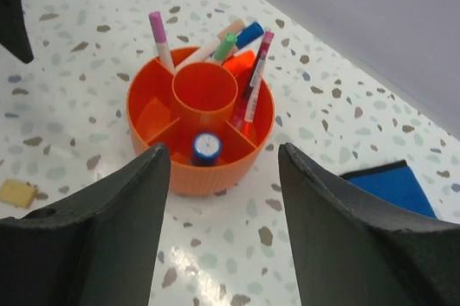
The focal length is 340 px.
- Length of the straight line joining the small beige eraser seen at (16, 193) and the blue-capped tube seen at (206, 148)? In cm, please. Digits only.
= 21.0
